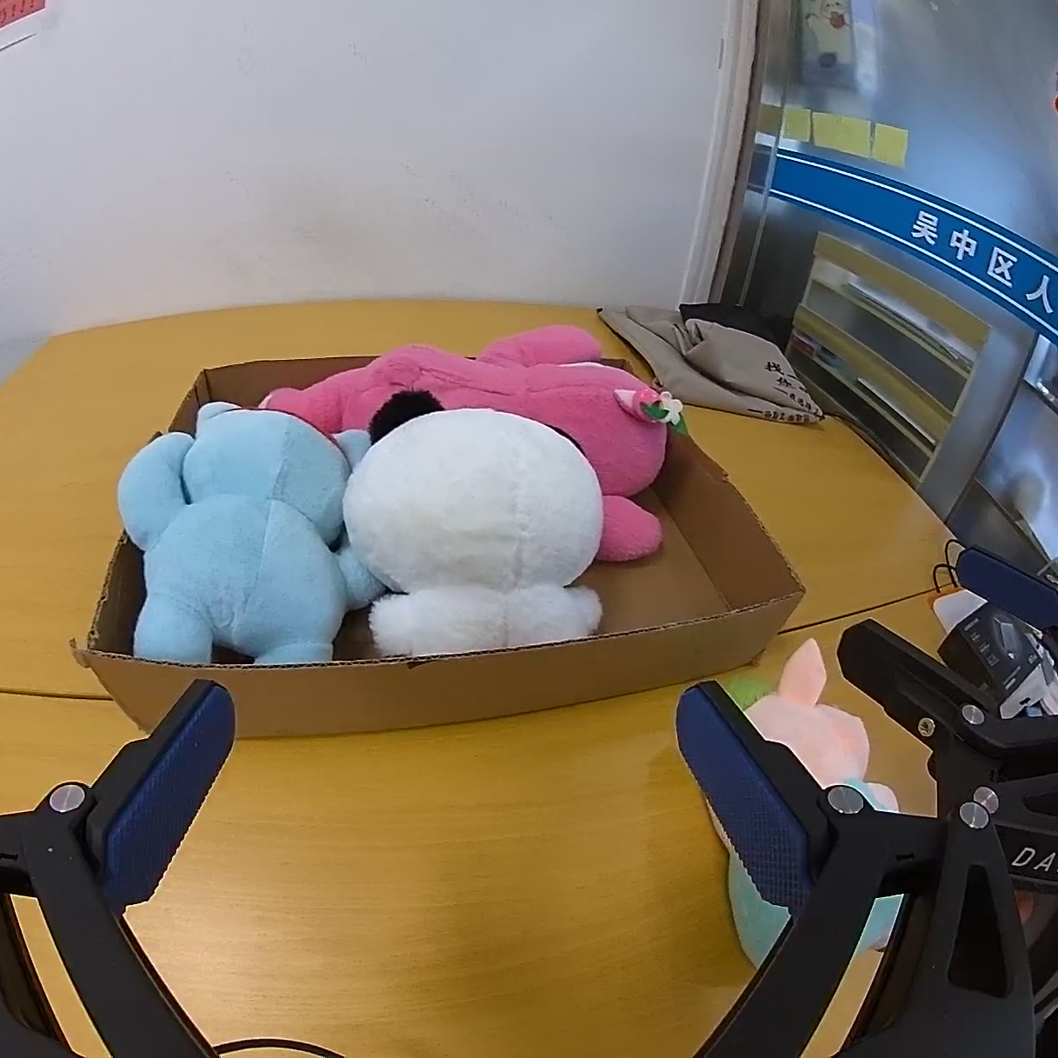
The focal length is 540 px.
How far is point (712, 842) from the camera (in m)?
0.258
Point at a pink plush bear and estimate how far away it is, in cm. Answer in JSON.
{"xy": [548, 376], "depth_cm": 44.1}
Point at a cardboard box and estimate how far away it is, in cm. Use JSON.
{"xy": [721, 628], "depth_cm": 30.3}
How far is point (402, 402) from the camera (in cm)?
34.9
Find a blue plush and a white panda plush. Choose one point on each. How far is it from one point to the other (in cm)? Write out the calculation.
Blue plush: pixel (234, 510), depth ≈ 29.4 cm
White panda plush: pixel (475, 514), depth ≈ 28.8 cm
Offset across the image ≈ 14.0 cm
Depth offset = 29.4 − 28.8 = 0.6 cm
Distance = √(offset across the image² + depth offset²) = √(14.0² + 0.6²) = 14.0 cm
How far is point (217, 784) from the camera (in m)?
0.269
